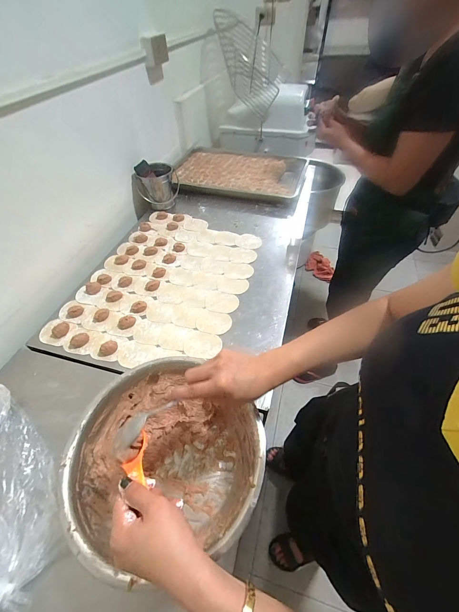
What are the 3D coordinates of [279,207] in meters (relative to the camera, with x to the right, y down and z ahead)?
(0.193, -0.379, 1.022)

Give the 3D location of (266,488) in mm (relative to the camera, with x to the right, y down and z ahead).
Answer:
(155, 758, 1107)

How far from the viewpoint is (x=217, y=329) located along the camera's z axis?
2.194ft

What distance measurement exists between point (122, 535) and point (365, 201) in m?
1.005

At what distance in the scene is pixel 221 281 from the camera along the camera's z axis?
0.780 meters

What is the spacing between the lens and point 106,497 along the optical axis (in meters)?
0.425

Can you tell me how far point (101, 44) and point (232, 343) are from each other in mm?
1420

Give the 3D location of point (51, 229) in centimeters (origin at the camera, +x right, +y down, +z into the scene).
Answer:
(-48.5, -20.8, 72.5)

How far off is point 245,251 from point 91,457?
2.178 feet

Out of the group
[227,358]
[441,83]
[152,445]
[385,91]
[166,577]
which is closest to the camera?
[166,577]

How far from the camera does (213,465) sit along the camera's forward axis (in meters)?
0.477

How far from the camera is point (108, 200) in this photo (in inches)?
37.34

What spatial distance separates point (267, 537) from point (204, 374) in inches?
41.51

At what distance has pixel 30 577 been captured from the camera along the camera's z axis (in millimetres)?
375

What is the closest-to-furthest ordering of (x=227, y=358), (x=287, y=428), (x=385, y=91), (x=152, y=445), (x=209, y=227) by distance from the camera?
1. (x=227, y=358)
2. (x=152, y=445)
3. (x=209, y=227)
4. (x=287, y=428)
5. (x=385, y=91)

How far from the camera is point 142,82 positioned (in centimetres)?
101.6

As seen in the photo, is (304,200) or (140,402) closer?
(140,402)

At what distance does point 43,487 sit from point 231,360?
415 mm

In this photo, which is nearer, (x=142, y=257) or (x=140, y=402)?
(x=140, y=402)

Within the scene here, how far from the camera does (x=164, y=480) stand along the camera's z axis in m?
0.464

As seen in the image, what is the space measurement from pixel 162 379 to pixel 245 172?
102.6cm

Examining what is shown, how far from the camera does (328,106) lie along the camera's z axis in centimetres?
81.0

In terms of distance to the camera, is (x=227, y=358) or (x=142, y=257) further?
(x=142, y=257)
